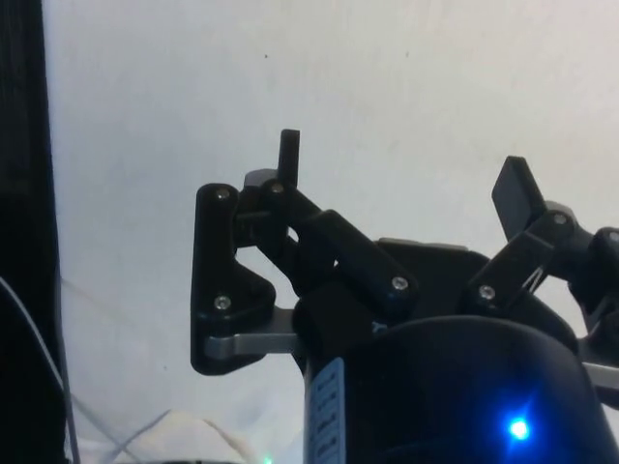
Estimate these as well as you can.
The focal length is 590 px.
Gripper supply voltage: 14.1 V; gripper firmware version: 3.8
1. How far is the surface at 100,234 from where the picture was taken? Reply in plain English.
I'd estimate 0.602 m.
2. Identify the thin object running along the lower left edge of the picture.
It is a thin, pale cable or cord.
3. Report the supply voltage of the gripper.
The gripper's supply voltage is 14.1 V.
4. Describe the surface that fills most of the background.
It is a plain, whitish surface with a few small dark specks.
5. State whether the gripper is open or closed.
The gripper is open, with its two fingers spread wide apart.
